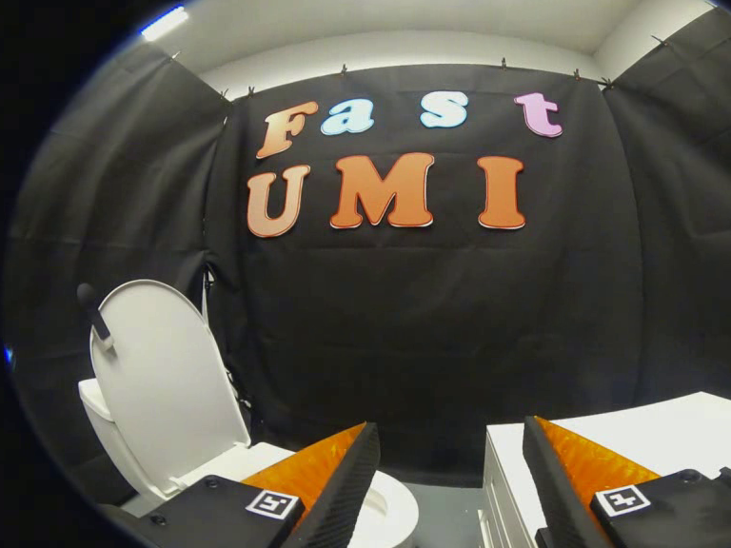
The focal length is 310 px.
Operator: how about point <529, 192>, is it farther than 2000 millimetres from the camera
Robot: no
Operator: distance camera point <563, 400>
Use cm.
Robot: around 90.5 centimetres
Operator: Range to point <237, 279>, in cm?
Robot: around 143.5 centimetres
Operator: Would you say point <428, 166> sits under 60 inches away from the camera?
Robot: yes
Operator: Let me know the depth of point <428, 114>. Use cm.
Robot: around 116.1 centimetres
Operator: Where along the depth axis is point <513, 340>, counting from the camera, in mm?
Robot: around 995 millimetres
